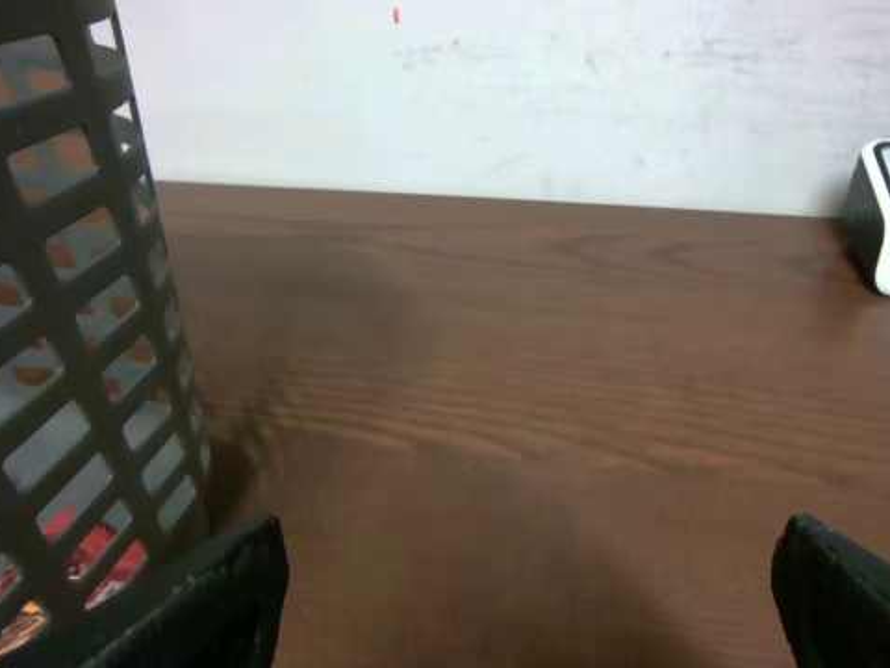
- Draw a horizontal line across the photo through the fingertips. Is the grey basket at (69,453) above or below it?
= Above
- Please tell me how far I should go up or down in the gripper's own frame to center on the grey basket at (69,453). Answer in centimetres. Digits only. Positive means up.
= -4.1
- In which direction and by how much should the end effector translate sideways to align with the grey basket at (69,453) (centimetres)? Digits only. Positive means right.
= -13.8
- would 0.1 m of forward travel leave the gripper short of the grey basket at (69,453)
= No
